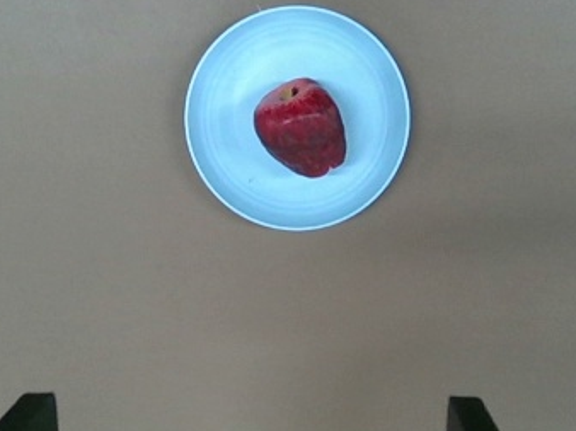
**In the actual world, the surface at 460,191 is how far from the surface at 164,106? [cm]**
Approx. 28.5 centimetres

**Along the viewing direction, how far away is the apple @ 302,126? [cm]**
Approx. 52.9 centimetres

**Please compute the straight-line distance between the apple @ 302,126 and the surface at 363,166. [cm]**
Approx. 9.5 centimetres

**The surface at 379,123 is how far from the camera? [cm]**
Approx. 59.1 centimetres

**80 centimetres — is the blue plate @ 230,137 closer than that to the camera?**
Yes

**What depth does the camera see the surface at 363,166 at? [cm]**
Approx. 60.0 centimetres

